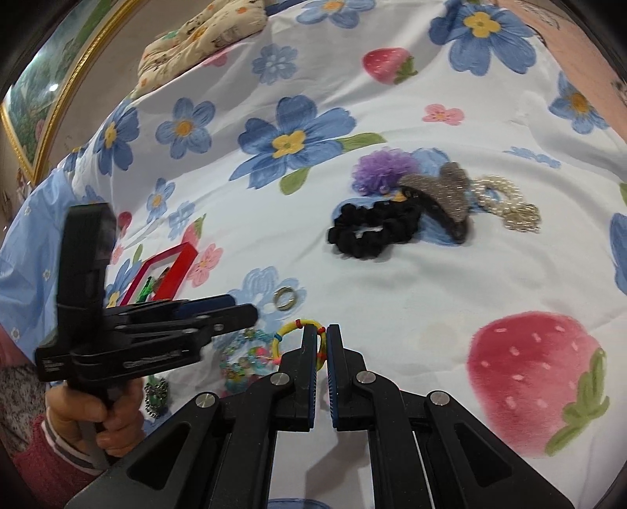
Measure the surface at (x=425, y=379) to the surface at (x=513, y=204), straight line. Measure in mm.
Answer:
183 mm.
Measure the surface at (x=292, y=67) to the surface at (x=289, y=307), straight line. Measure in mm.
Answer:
519 mm.
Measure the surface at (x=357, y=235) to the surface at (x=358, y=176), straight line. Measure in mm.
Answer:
101 mm.
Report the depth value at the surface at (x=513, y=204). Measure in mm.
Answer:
171 mm.
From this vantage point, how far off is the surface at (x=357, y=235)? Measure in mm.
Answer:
218 mm.
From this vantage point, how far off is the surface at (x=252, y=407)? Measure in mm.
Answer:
64 mm.
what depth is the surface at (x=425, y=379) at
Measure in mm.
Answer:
127 mm.
